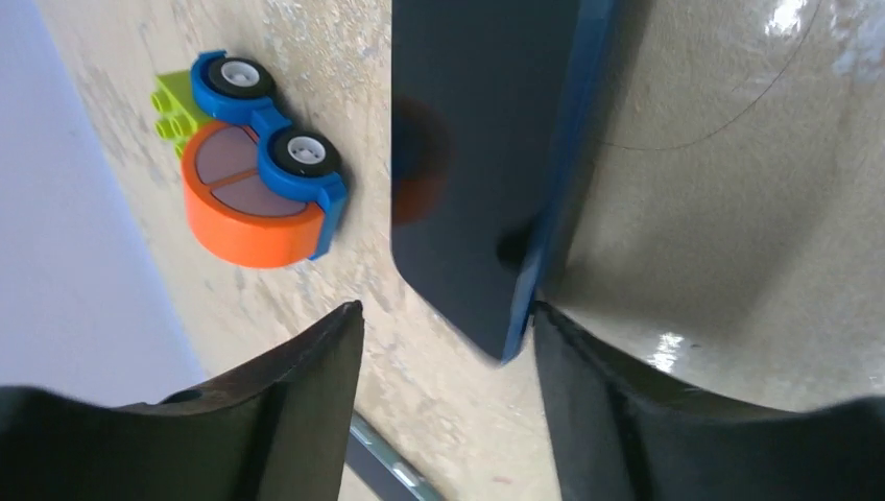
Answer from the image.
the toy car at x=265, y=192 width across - 5 centimeters.
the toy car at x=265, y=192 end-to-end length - 10 centimeters.
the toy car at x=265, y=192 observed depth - 18 centimeters.
